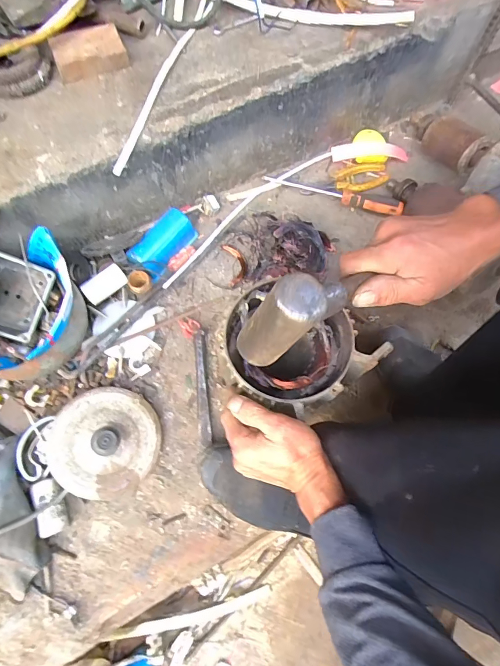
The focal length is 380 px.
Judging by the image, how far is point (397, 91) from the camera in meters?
0.714

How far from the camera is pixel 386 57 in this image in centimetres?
62.2

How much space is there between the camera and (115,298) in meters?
0.610

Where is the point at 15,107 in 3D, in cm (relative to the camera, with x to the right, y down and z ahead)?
(-33.0, -31.7, 53.3)

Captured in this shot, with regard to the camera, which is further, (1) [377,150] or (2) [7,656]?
(1) [377,150]

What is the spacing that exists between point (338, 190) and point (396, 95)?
22.3 centimetres

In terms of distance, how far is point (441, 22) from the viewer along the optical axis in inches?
24.50

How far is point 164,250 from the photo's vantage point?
24.58 inches

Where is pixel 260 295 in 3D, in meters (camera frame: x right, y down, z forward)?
(0.013, -0.047, 0.471)

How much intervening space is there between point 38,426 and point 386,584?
46.2cm

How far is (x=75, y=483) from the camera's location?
49.7 cm

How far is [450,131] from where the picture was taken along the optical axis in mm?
676

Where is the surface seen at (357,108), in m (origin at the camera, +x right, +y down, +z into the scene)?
(0.194, -0.405, 0.683)

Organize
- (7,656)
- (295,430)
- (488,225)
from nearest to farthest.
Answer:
(488,225)
(295,430)
(7,656)

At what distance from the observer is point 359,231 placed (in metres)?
0.678

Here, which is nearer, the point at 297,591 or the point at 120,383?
the point at 120,383

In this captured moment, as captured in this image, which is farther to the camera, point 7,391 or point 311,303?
point 7,391

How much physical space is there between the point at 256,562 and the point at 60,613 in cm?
30.6

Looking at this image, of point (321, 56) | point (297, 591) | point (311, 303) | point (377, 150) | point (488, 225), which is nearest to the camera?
point (311, 303)

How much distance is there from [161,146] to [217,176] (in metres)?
0.135

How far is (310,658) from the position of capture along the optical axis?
612 mm

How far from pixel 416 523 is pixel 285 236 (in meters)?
0.469

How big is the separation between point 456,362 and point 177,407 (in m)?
0.381
